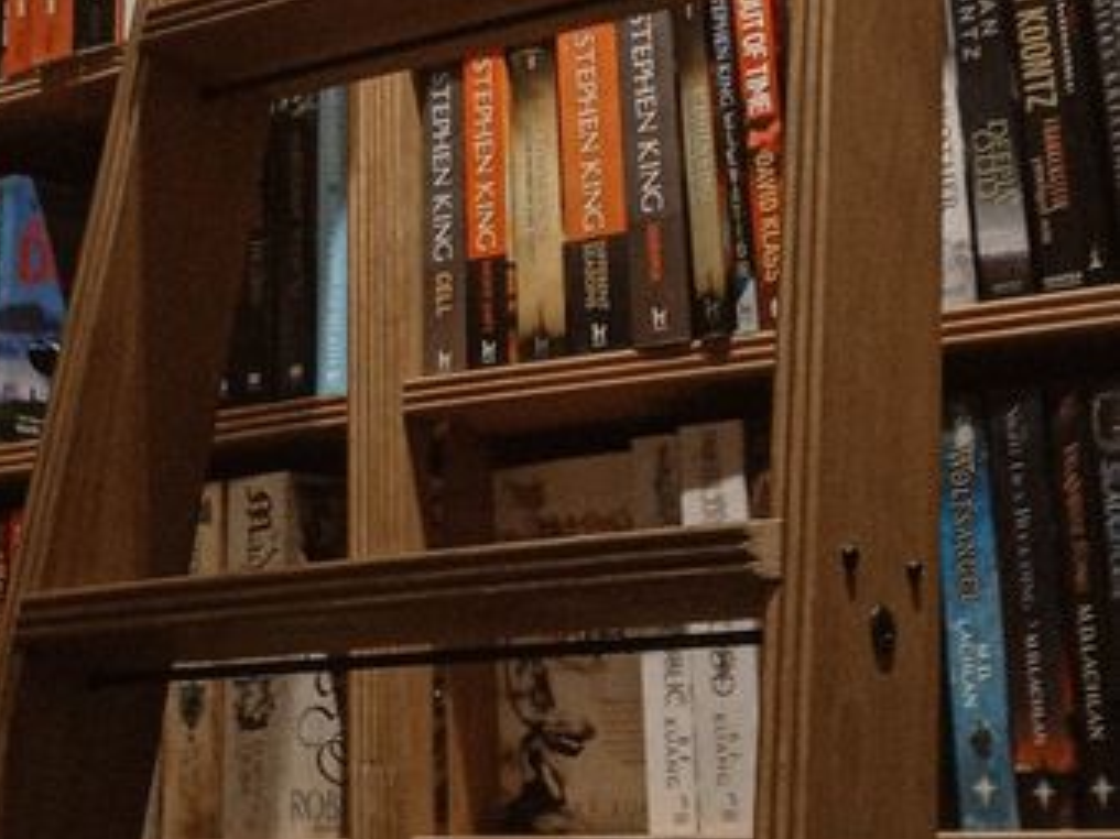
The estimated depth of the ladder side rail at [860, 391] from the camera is 1663 millimeters.
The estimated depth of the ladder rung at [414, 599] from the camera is 1682 millimeters.
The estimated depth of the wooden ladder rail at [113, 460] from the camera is 1863 millimeters.
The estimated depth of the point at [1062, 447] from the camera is 2040 millimeters.
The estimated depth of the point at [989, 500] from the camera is 2049 millimeters.
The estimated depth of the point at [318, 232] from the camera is 2383 millimeters.
